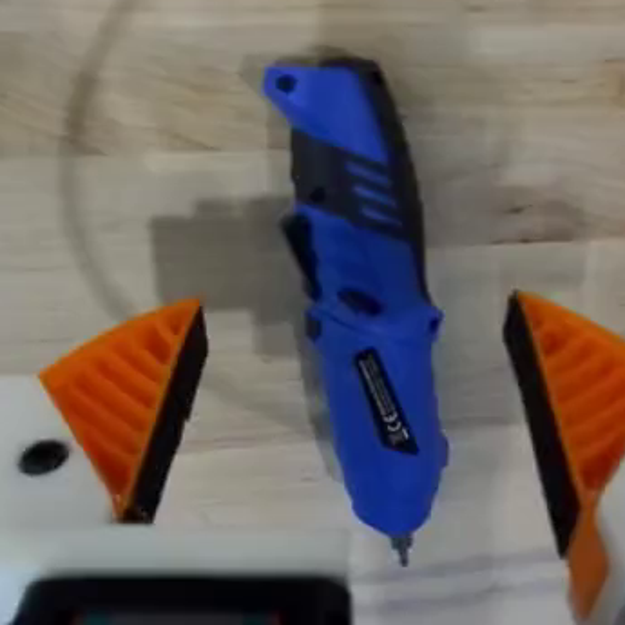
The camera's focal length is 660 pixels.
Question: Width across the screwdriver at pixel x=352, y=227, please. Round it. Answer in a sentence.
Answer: I'd put it at 0.05 meters.

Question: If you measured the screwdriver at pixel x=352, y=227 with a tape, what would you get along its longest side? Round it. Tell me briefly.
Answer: Best guess, 0.20 meters.

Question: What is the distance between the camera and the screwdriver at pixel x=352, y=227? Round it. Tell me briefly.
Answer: 0.24 meters or so.

